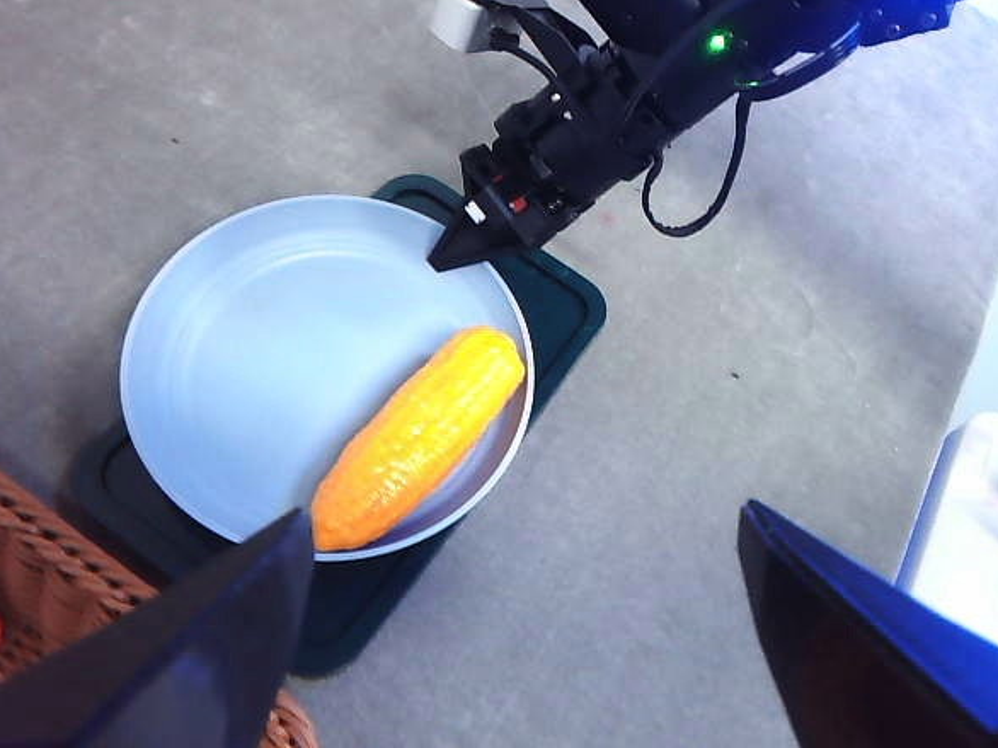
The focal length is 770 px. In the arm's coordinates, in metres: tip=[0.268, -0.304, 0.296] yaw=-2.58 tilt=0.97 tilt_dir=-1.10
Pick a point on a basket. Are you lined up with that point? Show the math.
Basket: pixel (57, 586)
Spot straight below the gripper: below the picture
Error right in the picture: about -0.157 m
Error up in the picture: about 0.048 m
Picture right, in the arm's axes = (cos(yaw), sin(yaw)) = (cos(-2.58), sin(-2.58)) = (-0.846, -0.533)
Picture up, in the arm's axes = (-sin(yaw), cos(yaw)) = (0.533, -0.846)
Move = error right * picture right + error up * picture up = -0.157 * (-0.846, -0.533) + 0.048 * (0.533, -0.846) = (0.158, 0.043) m
New position = tip + move = (0.268, -0.304) + (0.158, 0.043) = (0.426, -0.261) m
Length of the move = sqrt(0.158^2 + 0.043^2) = 0.164 m
Lined up (within 0.02 m)? 0.164 >= 0.02, so no
